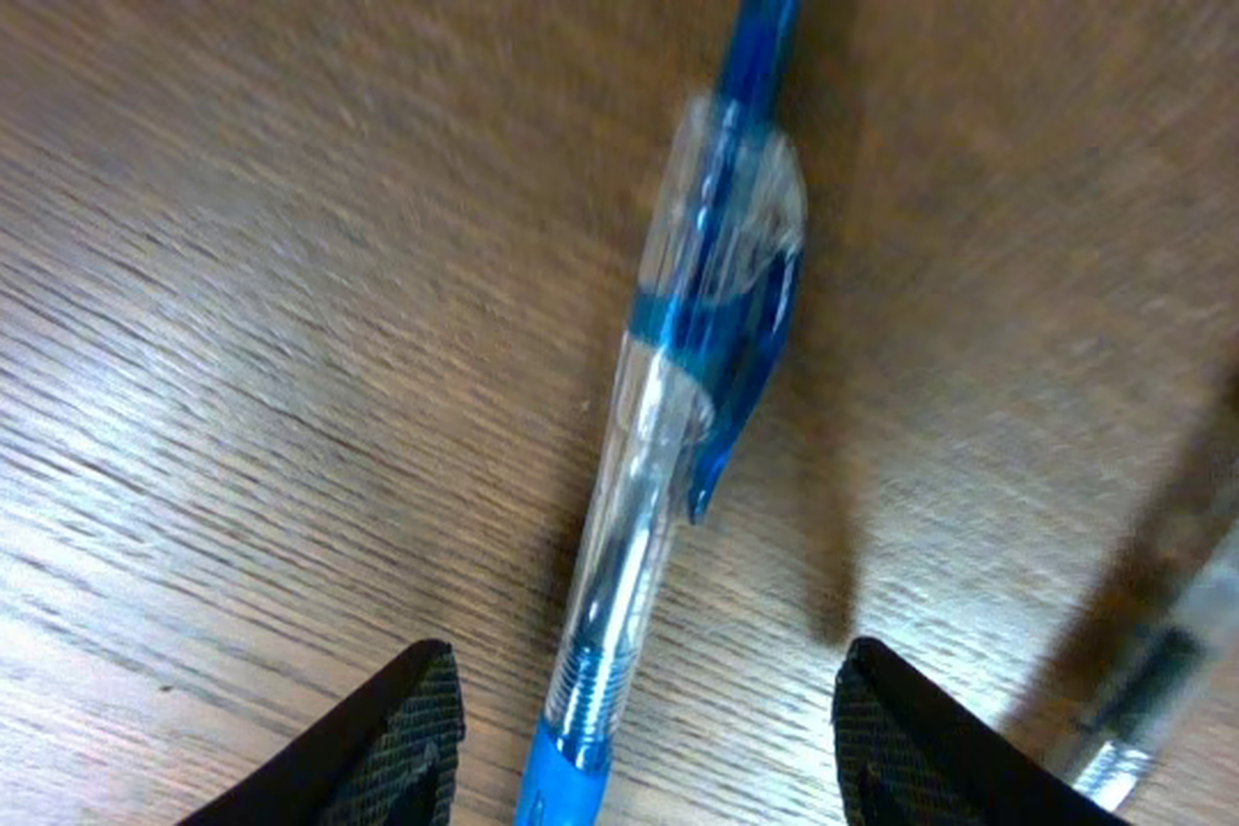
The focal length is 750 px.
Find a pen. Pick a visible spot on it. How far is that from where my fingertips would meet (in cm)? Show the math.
Where the fingertips would meet: at (654, 678), depth ≈ 9.5 cm
Pen: at (721, 251), depth ≈ 7.5 cm
Ahead = object depth - fingertip depth = 7.5 - 9.5 = -2.0 cm
Right of the fingertips ≈ 0.7 cm
Down from the fingertips ≈ -5.0 cm
Distance = √(ahead² + right² + down²) = √((-2.0)² + 0.7² + (-5.0)²) = 5.4 cm
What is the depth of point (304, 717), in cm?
11.3
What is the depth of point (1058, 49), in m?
0.07
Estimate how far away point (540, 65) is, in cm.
7.3
